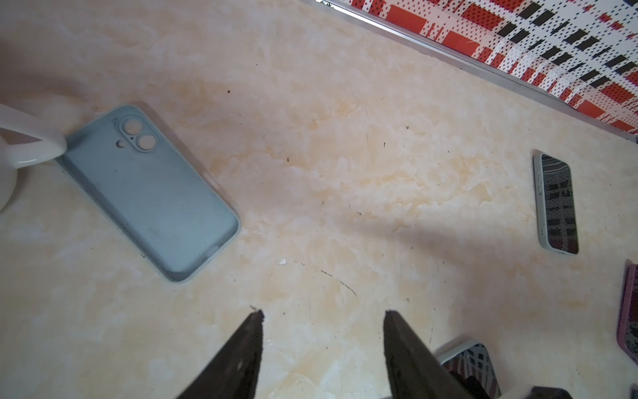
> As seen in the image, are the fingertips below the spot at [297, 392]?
no
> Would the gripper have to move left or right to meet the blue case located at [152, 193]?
left
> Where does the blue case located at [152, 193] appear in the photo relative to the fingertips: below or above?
above
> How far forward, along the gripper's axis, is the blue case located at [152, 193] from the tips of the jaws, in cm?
around 12.1 cm
